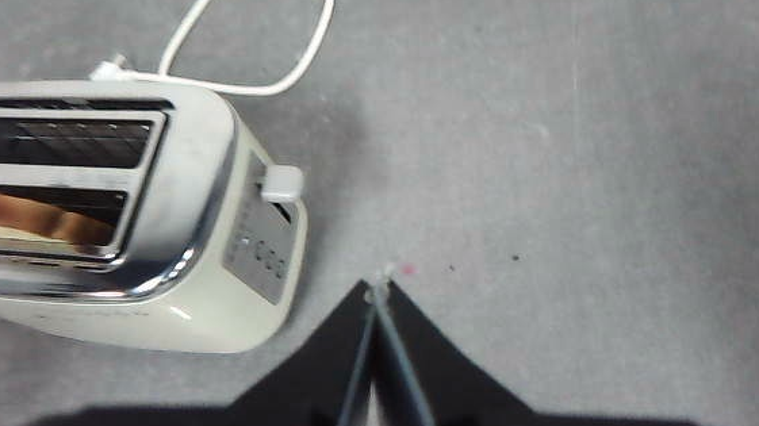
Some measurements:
- Forward gap along the gripper's pointing direction between gripper tips and the toaster at (x=119, y=213)? Report lengths in metres.
- ~0.230 metres
- Which way is the toaster at (x=119, y=213) from the fingertips, left or right, and how far? Report lengths in metres.
- left 0.165 metres
